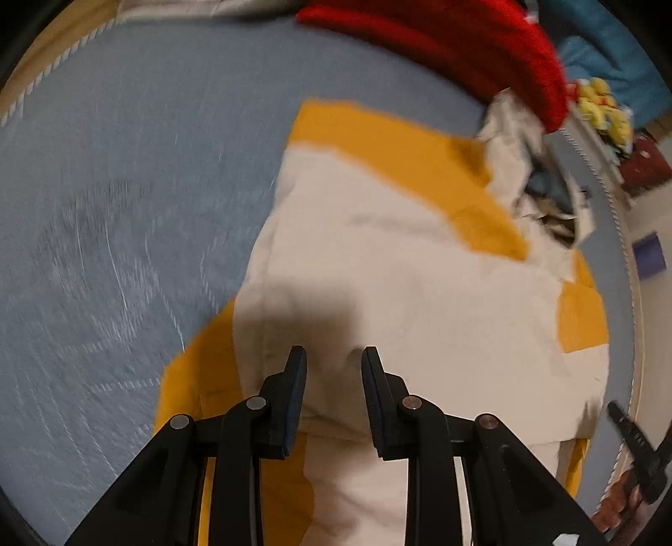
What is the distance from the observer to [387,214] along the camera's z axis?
0.163 meters

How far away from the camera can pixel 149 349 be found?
0.450 ft

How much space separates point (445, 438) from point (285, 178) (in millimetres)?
175

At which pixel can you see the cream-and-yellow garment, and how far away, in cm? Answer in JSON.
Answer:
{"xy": [399, 269], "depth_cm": 16.5}

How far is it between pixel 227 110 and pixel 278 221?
163 mm

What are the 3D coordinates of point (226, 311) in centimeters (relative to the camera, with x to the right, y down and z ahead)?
(-6.7, 1.7, 14.8)

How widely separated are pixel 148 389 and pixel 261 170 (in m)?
0.188

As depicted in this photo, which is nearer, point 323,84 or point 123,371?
point 123,371

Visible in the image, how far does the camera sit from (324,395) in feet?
0.460

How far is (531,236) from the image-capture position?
25.0cm

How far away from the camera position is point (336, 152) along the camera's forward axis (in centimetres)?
17.1

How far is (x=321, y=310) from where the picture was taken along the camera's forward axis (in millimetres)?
147

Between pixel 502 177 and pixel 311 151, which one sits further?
pixel 502 177

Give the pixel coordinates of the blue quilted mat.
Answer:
(125, 167)

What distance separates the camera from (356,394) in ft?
0.470

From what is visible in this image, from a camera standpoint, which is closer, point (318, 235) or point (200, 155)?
point (318, 235)

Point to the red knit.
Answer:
(462,38)

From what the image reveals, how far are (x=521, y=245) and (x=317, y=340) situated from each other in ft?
0.736

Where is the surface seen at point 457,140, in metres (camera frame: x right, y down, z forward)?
(0.149, -0.176, 0.253)

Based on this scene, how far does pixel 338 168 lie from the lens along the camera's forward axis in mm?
166
